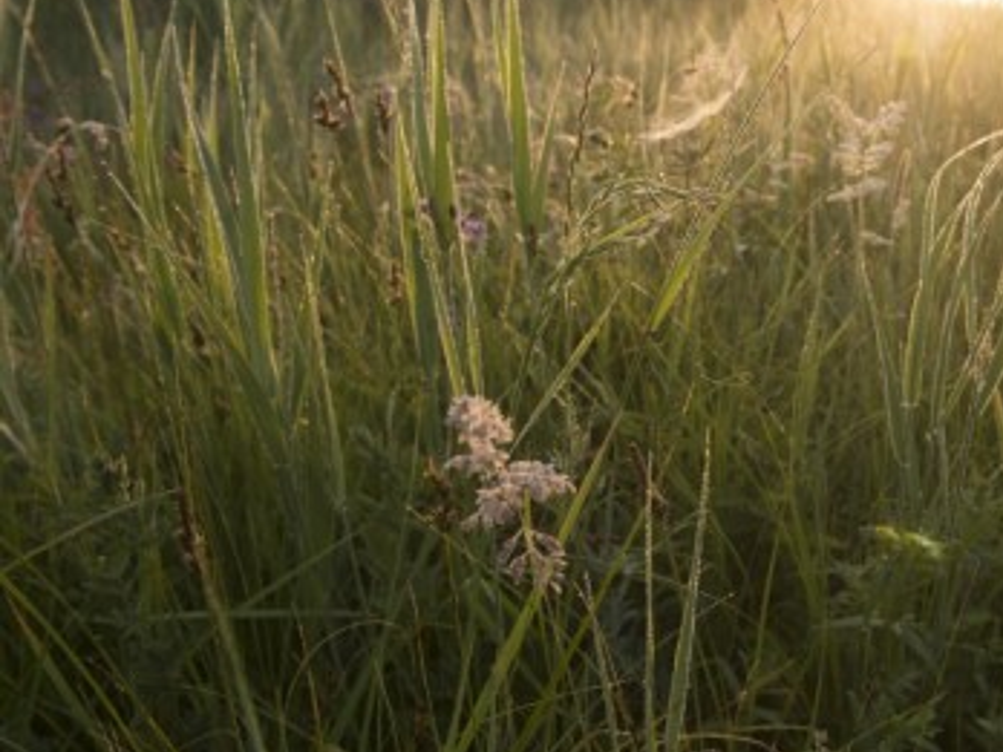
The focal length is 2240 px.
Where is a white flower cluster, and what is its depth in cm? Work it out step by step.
Location: (508, 491)
Edges: (465, 396), (549, 586)
Apparent size = sqrt((549 - 465)**2 + (586 - 396)**2) = 208 px
Actual size ~ 9.5 cm
Distance from the camera = focal length * actual size / apparent size = 2240 * 9.5 / 208 = 102.3 cm
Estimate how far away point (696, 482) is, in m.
1.449
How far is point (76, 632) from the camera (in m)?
1.249
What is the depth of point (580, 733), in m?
1.194
